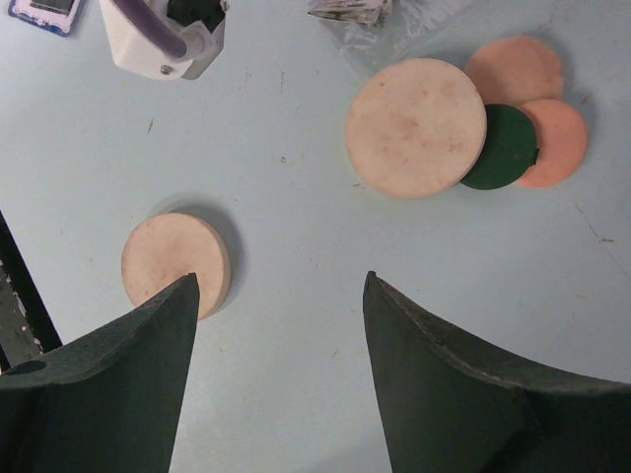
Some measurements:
Euclidean distance to the green round seen at <511, 148> from fingertips (centimeters) ... 19
